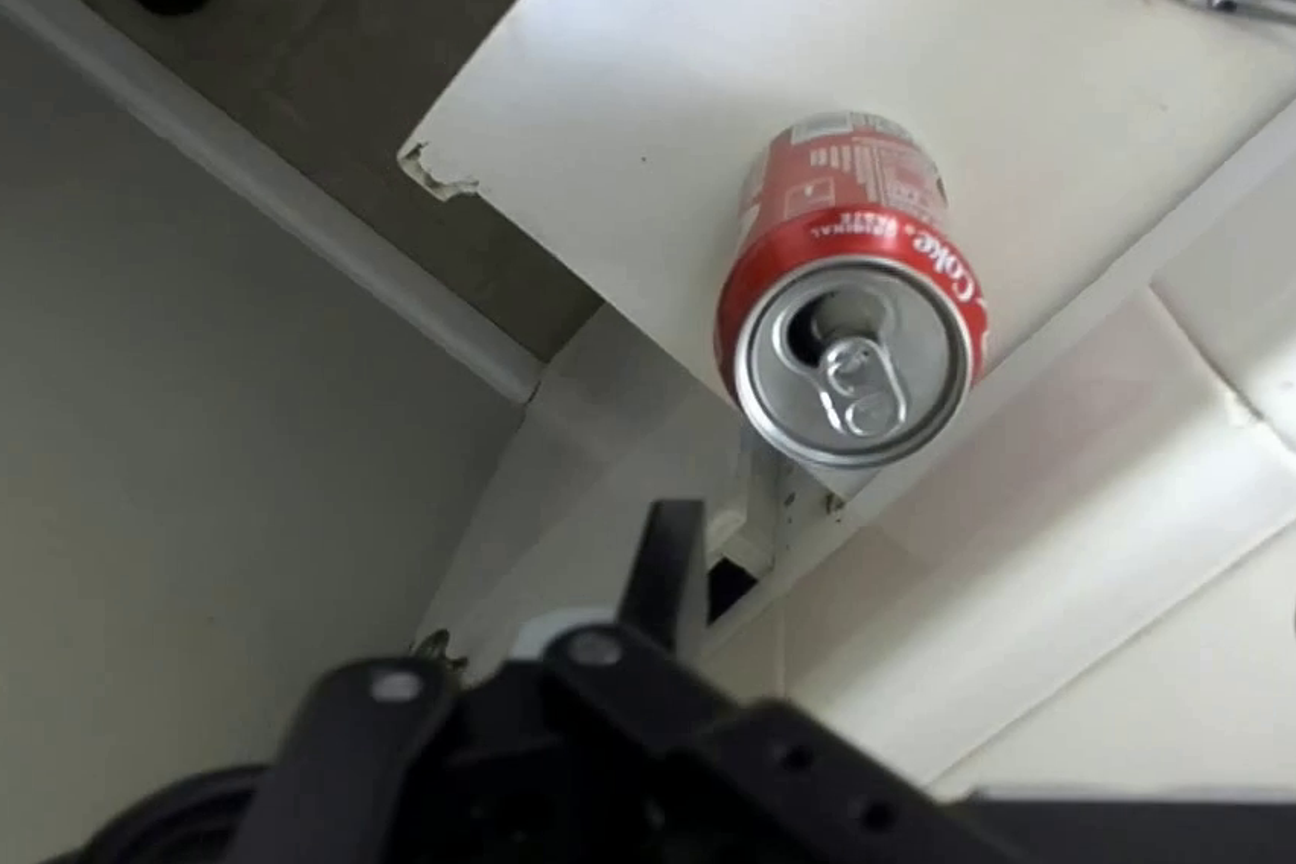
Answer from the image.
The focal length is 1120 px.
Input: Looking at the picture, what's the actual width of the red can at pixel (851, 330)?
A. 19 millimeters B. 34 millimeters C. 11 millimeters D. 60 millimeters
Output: D
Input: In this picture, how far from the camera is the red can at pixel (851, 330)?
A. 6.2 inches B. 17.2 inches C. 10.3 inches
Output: C
